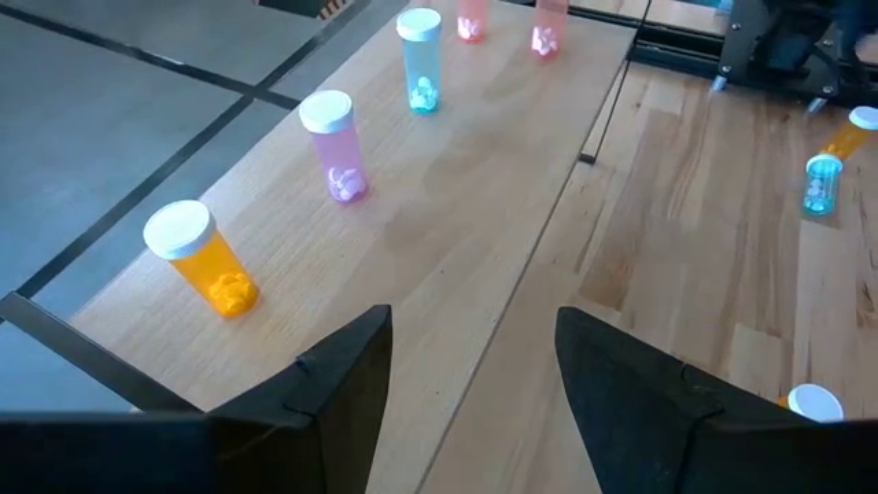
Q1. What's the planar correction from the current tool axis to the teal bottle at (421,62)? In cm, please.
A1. Left: 2.4cm, then up: 7.2cm.

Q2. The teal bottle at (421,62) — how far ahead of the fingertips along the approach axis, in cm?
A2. Approximately 21.1cm.

